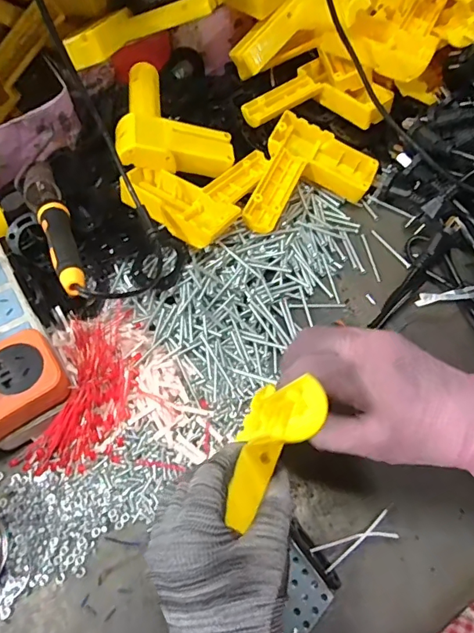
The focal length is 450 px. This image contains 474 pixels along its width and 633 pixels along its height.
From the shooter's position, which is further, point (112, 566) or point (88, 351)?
point (88, 351)

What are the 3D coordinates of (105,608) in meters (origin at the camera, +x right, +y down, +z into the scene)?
(-0.100, 0.223, 0.336)

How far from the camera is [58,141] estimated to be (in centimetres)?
49.1

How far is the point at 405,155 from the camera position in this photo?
1.545 feet

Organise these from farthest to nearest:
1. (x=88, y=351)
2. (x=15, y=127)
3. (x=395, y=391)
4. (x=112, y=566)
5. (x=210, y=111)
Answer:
(x=210, y=111) → (x=15, y=127) → (x=88, y=351) → (x=112, y=566) → (x=395, y=391)

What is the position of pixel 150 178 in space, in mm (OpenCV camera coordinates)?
(-88, -139, 456)

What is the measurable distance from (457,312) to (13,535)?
0.444 meters

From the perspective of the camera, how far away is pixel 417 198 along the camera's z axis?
1.566 feet

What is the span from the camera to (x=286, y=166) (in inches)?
18.59

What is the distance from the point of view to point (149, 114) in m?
0.448

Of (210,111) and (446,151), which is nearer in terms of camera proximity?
(446,151)

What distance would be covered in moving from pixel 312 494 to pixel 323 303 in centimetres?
18.0

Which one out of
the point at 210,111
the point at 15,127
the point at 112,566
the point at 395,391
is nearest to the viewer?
the point at 395,391

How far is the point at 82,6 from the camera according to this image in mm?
480

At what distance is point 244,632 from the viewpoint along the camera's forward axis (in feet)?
0.762

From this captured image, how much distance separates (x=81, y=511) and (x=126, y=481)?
0.139 ft

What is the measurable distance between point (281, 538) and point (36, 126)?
0.453 metres

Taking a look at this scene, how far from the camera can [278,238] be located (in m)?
0.457

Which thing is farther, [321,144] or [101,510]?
[321,144]

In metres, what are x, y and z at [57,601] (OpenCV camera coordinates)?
(-0.138, 0.219, 0.338)

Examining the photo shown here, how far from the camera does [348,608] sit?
350 millimetres

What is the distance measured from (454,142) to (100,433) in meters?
0.456

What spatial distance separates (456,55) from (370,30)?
95 mm
